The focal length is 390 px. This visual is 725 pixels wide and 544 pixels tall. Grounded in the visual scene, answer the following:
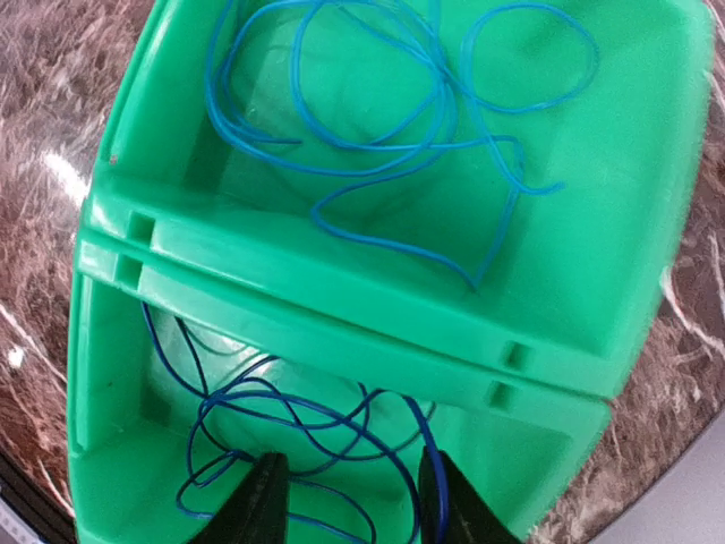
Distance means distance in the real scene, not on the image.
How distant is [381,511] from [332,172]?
0.157 meters

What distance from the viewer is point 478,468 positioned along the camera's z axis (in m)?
0.120

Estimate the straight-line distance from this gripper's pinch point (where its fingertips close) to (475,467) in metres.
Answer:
0.055

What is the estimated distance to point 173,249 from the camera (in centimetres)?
7.7

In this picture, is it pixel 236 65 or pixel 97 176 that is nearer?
pixel 97 176

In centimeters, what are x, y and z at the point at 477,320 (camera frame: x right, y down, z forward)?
(2.6, 1.0, 7.9)

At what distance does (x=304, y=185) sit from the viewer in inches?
5.87

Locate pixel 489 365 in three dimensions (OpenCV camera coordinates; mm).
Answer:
(30, 20, 80)

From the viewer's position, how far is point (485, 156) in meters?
0.145

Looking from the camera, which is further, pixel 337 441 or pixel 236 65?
pixel 337 441

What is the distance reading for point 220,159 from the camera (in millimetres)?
148

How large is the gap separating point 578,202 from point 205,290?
114 mm

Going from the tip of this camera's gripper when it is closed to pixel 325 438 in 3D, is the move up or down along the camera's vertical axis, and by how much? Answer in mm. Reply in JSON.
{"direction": "down", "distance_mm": 24}

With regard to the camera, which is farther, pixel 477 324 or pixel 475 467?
pixel 475 467

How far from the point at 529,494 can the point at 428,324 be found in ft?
0.203

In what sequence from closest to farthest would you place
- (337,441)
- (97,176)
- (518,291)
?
(97,176) → (518,291) → (337,441)

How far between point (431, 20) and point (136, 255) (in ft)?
0.460

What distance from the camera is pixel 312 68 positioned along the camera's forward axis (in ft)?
0.464

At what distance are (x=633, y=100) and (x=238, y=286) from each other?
120mm

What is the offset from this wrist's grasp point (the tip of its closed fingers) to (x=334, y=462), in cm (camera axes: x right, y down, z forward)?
(-0.9, 3.9, 7.7)

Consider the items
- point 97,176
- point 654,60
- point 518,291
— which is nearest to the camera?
point 654,60

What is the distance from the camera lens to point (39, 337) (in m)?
0.169

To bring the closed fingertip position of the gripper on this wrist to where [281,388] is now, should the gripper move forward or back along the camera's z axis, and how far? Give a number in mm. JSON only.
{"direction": "forward", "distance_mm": 70}

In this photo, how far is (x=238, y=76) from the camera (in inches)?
5.59

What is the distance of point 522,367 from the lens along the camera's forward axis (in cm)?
8.1

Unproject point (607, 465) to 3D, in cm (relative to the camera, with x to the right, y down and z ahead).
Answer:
(15.1, 11.3, 17.5)

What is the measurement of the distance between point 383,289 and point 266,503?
0.179ft
